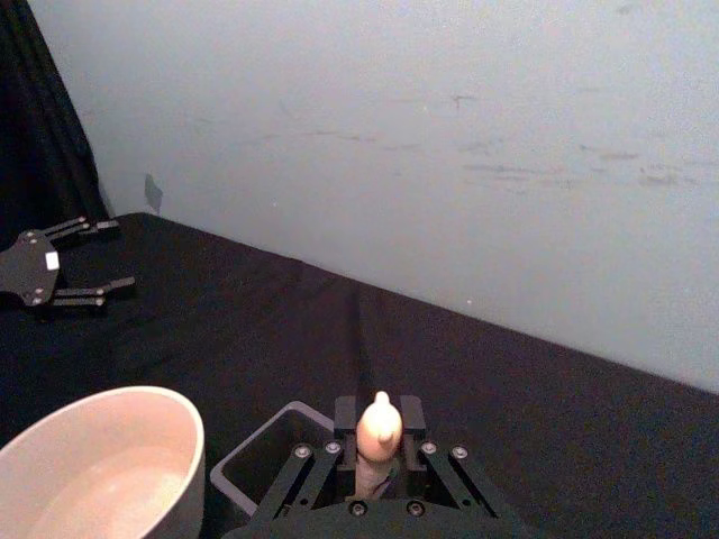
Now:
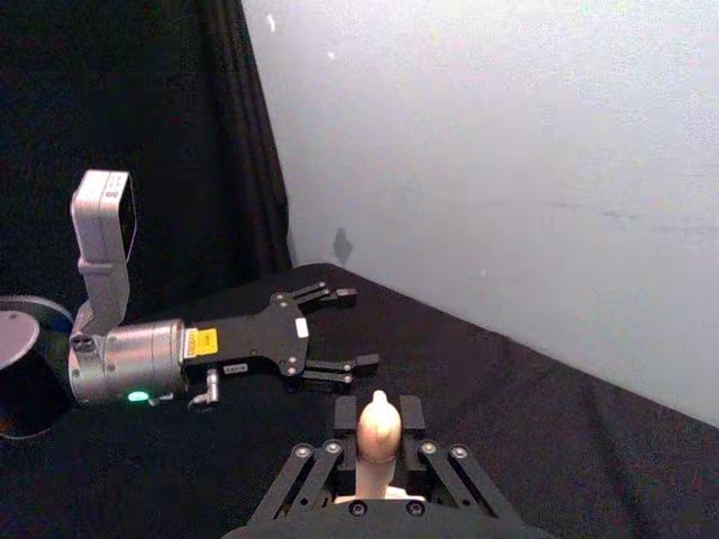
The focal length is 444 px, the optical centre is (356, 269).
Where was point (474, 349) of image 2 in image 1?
[269, 275]
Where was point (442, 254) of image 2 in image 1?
[238, 190]
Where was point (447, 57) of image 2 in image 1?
out of view
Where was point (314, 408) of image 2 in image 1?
[102, 348]
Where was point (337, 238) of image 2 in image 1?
[147, 185]
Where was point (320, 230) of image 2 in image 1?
[129, 178]
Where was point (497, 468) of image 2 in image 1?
[265, 370]
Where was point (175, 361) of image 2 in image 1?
out of view
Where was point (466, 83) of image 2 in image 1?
[228, 13]
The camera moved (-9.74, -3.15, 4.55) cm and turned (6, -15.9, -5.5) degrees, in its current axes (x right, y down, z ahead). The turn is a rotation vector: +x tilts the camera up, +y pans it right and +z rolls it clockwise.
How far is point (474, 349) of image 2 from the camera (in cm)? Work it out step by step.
Match in image 1: (269, 275)
Lens distortion: small
With the camera's turn undone = (269, 275) rotated by (-6, 15.9, 5.5) degrees = (391, 319)
Shift in x = 391 - 474 = -83 px
Pixels from centre = 391 - 356 = 35 px
Depth = (focal length * move right - pixels from centre * move ahead) / shift = (444 * (-9.74) - 35 * 4.55) / (-83) = (-4324.56 - 159.25) / (-83) = -4483.81 / (-83) = 54.0 cm
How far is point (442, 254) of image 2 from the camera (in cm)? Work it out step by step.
Match in image 1: (238, 190)
Lens distortion: small
With the camera's turn undone = (238, 190) rotated by (-6, 15.9, 5.5) degrees = (370, 235)
Shift in x = 370 - 442 = -72 px
Pixels from centre = 370 - 356 = 14 px
Depth = (focal length * move right - pixels from centre * move ahead) / shift = (444 * (-9.74) - 14 * 4.55) / (-72) = (-4324.56 - 63.7) / (-72) = -4388.26 / (-72) = 60.9 cm
